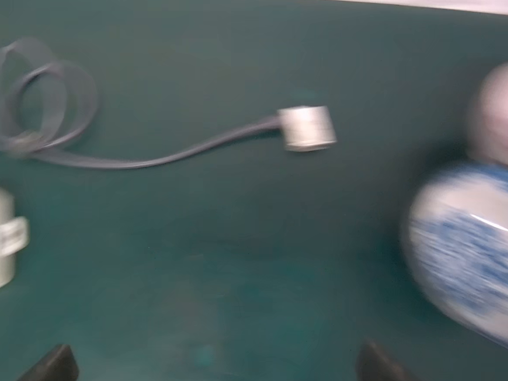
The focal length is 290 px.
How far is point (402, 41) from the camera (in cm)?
34.7
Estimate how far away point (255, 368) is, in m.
0.228
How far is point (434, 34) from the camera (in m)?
0.351
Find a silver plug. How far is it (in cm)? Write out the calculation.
Pixel: (308, 128)
Edge pixels: (281, 132), (332, 124)
Size in the image = sqrt((332 - 281)^2 + (132 - 124)^2) = 52 px
Real size: about 5.5 cm
Distance from the camera = focal length * real size / size in the image = 290 * 5.5 / 52 = 30.7 cm
